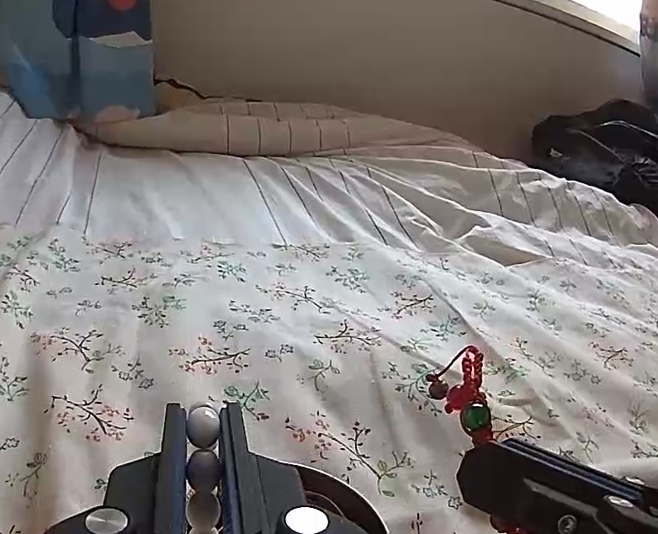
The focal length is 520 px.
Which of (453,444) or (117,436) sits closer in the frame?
(117,436)

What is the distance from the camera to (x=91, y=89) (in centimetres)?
80.4

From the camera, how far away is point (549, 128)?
1161 millimetres

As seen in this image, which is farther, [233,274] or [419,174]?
[419,174]

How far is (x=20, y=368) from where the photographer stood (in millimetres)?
321

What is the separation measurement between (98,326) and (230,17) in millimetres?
829

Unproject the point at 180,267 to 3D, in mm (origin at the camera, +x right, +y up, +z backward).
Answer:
(-149, 0, -507)

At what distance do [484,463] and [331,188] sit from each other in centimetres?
67.0

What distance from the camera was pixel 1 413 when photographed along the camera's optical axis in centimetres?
27.5

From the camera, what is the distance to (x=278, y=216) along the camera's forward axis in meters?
0.678

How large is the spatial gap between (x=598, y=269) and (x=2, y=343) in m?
0.742

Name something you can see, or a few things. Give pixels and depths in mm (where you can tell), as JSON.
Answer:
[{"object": "white bead bracelet", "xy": [202, 499]}, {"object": "floral bedspread", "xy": [29, 364], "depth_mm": 324}, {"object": "whale-print curtain", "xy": [72, 20], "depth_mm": 757}]

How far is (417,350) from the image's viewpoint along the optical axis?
0.406 meters

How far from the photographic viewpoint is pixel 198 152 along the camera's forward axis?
867 millimetres

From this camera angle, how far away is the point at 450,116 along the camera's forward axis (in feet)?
3.834

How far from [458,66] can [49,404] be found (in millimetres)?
1129

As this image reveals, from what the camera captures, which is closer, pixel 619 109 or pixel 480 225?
pixel 480 225

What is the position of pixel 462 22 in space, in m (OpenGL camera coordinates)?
(0.343, 0.565, -1.105)
